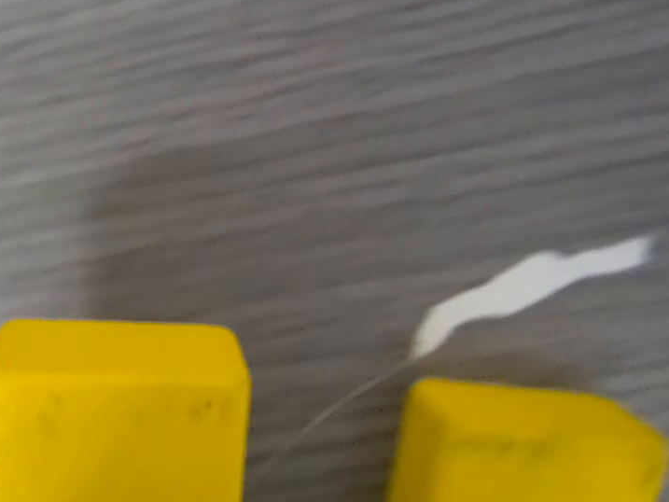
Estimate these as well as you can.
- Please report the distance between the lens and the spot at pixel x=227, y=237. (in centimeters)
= 9.0
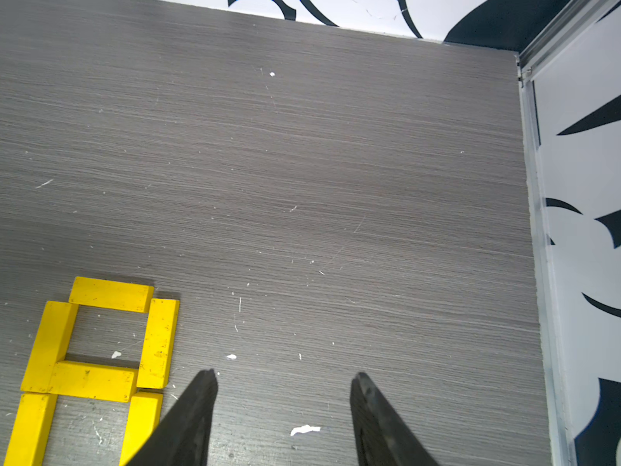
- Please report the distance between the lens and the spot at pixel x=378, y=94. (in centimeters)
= 41.8
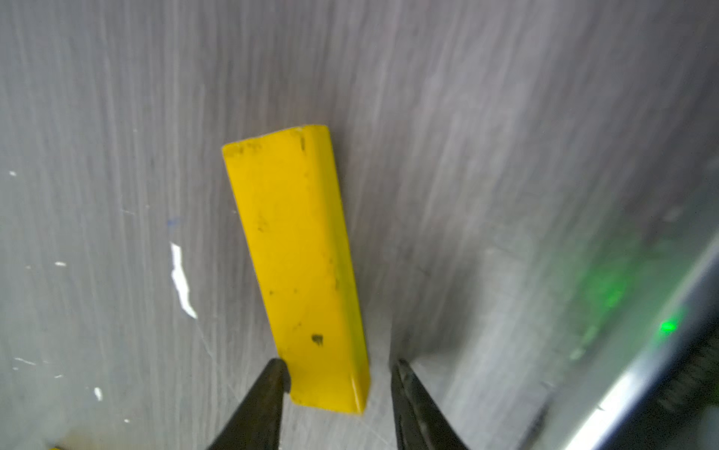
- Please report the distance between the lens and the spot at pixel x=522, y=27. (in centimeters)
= 6.1
